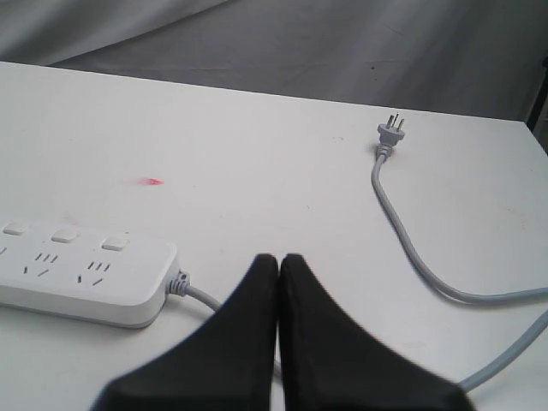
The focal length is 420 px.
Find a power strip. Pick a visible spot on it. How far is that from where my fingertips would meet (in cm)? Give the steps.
Where the fingertips would meet: at (278, 306), depth ≈ 12.0 cm
Power strip: at (81, 274), depth ≈ 30.0 cm
Forward = object depth - fingertip depth = 30.0 - 12.0 = 18.0 cm
Right of the fingertips ≈ -13.6 cm
Down from the fingertips ≈ 2.7 cm
Straight-line distance = sqrt(forward^2 + right^2 + down^2) = sqrt(18.0^2 + (-13.6)^2 + 2.7^2) = 22.7 cm
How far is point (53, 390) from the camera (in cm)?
26.4
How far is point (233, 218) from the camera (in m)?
0.415
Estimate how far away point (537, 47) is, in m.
1.087
